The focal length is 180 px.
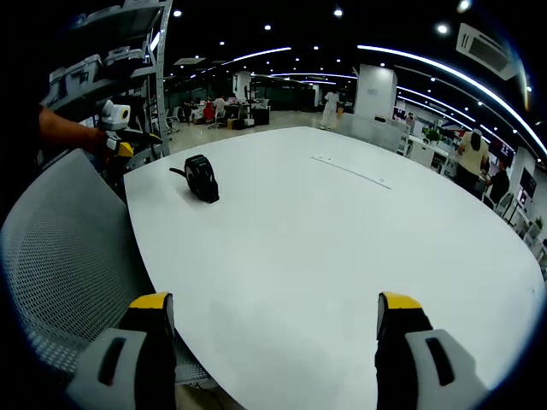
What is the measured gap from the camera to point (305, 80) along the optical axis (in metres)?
5.273

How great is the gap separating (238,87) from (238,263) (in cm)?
662.1

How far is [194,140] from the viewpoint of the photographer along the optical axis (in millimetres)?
3458

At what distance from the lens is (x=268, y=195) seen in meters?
0.395

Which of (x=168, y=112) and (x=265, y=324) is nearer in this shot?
(x=265, y=324)

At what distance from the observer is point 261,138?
81.5 cm

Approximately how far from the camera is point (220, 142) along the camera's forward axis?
761 millimetres

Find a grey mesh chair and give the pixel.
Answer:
[64, 266]

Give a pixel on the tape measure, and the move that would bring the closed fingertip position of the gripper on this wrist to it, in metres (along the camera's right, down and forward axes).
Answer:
(202, 178), offset (-0.155, -0.127, 0.217)

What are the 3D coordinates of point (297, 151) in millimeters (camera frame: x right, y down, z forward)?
(80, -229, 669)

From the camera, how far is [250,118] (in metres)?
4.426

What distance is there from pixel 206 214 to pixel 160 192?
0.183m

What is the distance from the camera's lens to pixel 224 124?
4.534 m

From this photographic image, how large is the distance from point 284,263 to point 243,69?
7110 mm

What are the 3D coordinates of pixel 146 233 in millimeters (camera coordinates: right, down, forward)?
(-246, 43, 273)

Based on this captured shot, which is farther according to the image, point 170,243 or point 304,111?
point 304,111

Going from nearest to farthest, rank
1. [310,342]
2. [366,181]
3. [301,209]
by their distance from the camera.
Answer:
[310,342] → [301,209] → [366,181]

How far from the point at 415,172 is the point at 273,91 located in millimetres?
6219

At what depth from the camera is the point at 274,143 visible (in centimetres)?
75.5
